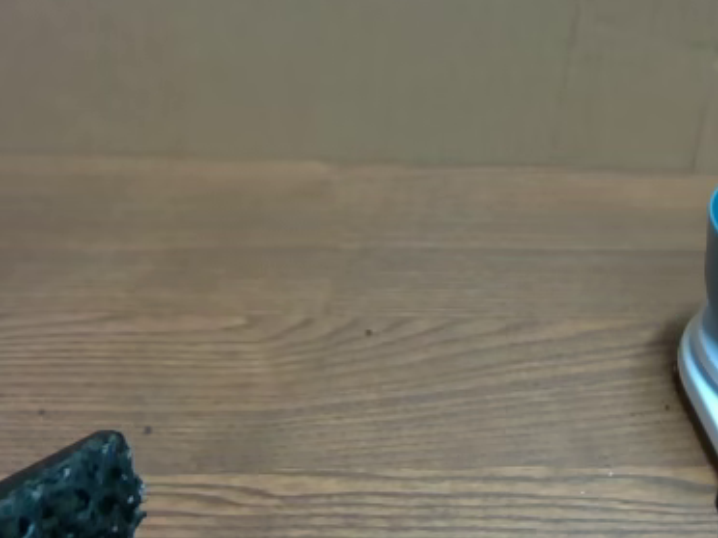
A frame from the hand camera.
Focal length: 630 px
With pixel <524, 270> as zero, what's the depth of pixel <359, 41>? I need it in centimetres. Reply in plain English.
From the camera, pixel <359, 41> is more distant than pixel <524, 270> by 11.9 cm.
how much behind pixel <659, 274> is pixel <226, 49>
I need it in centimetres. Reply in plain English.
The difference in camera distance, pixel <226, 49> minus pixel <659, 274>, is 14.1 cm.
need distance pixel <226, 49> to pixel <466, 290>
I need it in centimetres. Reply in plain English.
A string stretched from pixel <226, 49> to pixel <466, 290> would measure 31.9 cm.
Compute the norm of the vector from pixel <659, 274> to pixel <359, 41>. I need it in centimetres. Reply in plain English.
From pixel <659, 274> to pixel <359, 41> it is 32.6 cm.
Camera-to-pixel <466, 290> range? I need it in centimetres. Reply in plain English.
In camera coordinates, pixel <466, 290> has a depth of 42.1 cm.
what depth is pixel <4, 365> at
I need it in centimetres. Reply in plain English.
The estimated depth of pixel <4, 365> from the camera is 37.5 cm.
